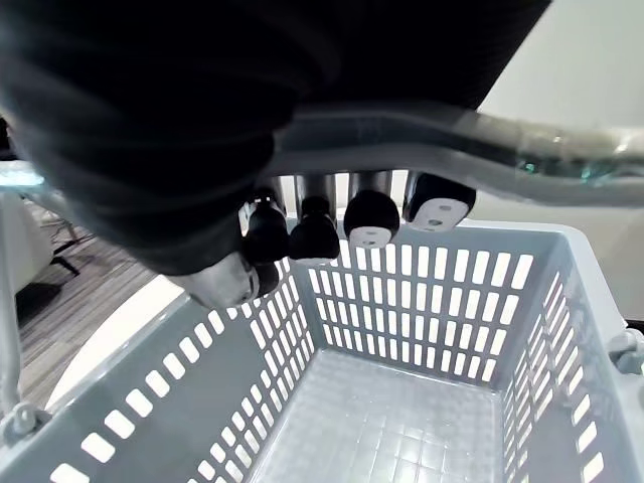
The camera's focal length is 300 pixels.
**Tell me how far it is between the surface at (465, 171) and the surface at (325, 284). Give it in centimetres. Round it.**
28 cm

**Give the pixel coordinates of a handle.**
(482, 151)

